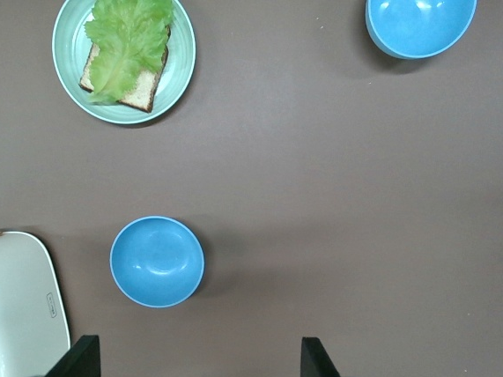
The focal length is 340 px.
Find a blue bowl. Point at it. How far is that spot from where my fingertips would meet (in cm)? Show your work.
Where the fingertips would meet: at (202, 344), depth ~ 16.4 cm
Blue bowl: at (408, 28), depth ~ 46.9 cm
Ahead = object depth - fingertip depth = 46.9 - 16.4 = 30.5 cm
Right of the fingertips ~ 26.6 cm
Down from the fingertips ~ -32.1 cm
Straight-line distance = sqrt(ahead**2 + right**2 + down**2) = sqrt(30.5**2 + 26.6**2 + (-32.1)**2) = 51.7 cm
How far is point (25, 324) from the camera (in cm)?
44.5
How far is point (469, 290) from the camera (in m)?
0.534
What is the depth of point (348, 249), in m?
0.529
